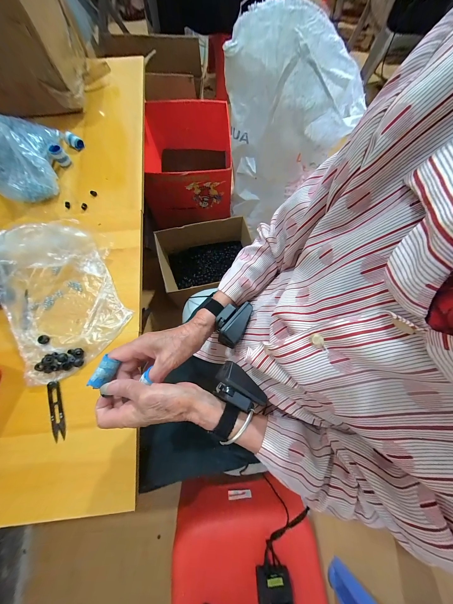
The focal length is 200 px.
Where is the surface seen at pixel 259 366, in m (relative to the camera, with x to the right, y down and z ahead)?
(0.041, 0.079, 0.246)

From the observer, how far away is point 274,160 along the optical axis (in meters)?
0.642

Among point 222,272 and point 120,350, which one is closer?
point 120,350

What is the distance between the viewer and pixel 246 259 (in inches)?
13.06

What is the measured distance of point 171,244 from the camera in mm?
849

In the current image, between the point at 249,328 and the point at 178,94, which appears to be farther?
the point at 178,94

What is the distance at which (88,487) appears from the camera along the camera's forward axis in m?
0.341

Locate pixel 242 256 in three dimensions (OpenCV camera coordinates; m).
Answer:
(0.027, -0.076, 0.340)

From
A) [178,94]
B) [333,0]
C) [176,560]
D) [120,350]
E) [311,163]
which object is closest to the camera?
[120,350]

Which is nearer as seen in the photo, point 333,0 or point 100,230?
point 100,230

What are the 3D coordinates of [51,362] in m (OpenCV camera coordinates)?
(-0.332, 0.115, 0.384)

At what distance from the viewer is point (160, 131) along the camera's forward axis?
887 millimetres

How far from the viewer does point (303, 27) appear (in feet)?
1.492

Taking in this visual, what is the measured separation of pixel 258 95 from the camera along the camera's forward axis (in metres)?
0.558

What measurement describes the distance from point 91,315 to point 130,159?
0.711 metres

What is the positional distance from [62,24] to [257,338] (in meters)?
0.939

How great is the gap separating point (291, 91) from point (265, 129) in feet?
0.418

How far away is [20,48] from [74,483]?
2.909ft

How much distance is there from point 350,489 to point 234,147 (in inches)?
34.27

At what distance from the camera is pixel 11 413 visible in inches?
14.62

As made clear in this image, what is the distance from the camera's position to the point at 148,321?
2.980 ft

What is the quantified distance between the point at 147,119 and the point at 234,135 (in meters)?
0.460

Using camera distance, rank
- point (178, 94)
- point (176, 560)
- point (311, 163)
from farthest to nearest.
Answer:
point (178, 94)
point (311, 163)
point (176, 560)
